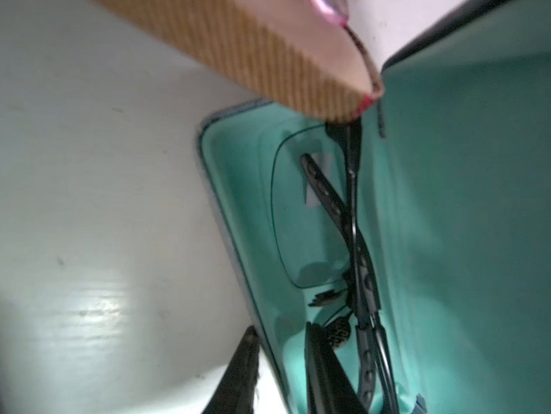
The point at (24, 125) has a depth from the camera of 6.0 cm.
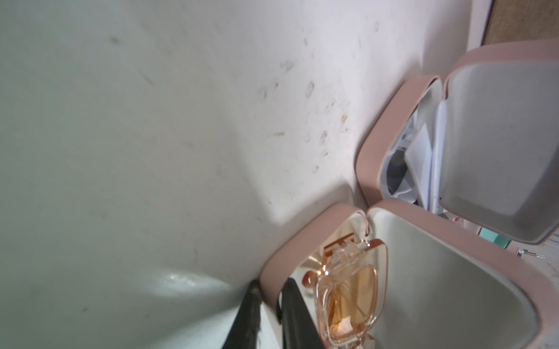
The point at (85, 271) has a depth from the camera of 4.9 cm.
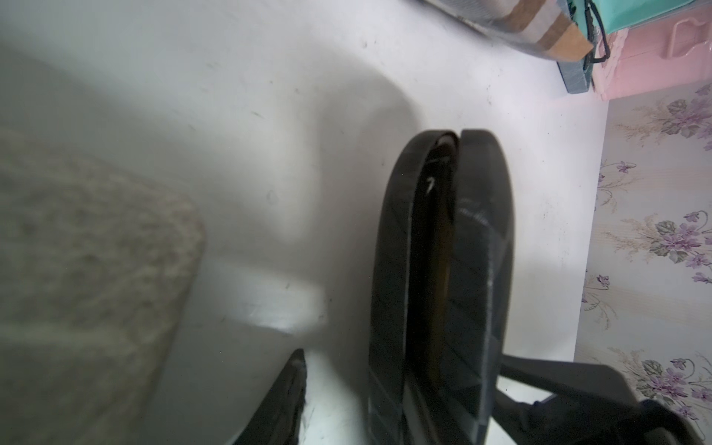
The point at (466, 58) has a depth from the camera of 14.8 cm.
